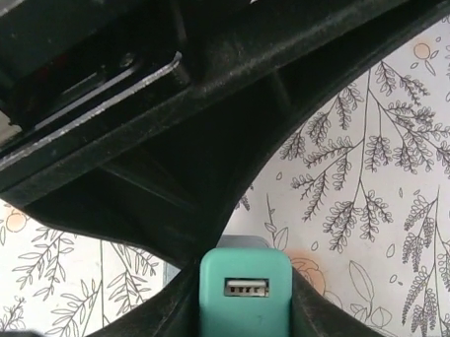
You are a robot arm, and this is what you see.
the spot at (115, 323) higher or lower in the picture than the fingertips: Lower.
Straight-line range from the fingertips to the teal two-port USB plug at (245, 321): 1.6 inches.
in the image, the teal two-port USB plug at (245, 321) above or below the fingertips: Below.
